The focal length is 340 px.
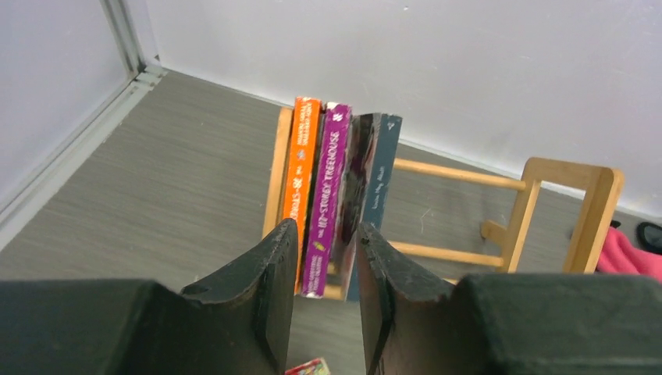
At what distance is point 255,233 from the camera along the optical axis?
19.71 inches

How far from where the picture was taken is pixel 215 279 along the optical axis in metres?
0.082

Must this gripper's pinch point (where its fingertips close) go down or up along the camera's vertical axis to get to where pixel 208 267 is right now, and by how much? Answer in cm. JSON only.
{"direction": "down", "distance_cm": 8.9}

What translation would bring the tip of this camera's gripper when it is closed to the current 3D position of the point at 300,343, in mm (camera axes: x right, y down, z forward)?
(-36, 177, 277)

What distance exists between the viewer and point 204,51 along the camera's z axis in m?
0.637

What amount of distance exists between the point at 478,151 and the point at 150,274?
1.992ft

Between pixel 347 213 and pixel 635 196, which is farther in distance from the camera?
pixel 635 196

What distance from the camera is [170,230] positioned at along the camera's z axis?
1.582 feet

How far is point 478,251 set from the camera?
54.9 cm

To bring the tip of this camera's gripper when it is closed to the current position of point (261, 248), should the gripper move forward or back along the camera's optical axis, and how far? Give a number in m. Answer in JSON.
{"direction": "back", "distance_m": 0.042}

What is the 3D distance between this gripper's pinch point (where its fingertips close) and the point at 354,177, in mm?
204

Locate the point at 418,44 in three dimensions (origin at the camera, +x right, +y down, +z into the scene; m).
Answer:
(0.140, -0.229, 0.532)

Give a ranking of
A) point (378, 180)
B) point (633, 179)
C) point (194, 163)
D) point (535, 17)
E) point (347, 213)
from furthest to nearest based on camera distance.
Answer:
point (633, 179) → point (194, 163) → point (535, 17) → point (347, 213) → point (378, 180)

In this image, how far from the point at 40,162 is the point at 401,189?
60.1cm

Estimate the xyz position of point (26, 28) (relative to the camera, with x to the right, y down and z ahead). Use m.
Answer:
(-0.422, -0.223, 0.464)

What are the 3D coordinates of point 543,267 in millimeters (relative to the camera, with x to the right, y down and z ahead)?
(353, 129, 554)

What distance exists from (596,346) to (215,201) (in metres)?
0.531

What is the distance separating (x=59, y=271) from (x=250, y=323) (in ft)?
1.633

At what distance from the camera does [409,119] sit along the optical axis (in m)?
0.646

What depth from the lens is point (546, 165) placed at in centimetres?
43.9

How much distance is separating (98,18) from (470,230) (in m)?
0.733

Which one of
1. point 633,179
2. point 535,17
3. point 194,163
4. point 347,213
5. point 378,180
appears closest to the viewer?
point 378,180

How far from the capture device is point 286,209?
327mm

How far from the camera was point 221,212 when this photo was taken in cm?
51.2

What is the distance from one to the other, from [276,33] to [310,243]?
40.5cm

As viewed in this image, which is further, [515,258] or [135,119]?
[135,119]

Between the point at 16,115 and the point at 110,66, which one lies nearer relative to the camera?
the point at 16,115
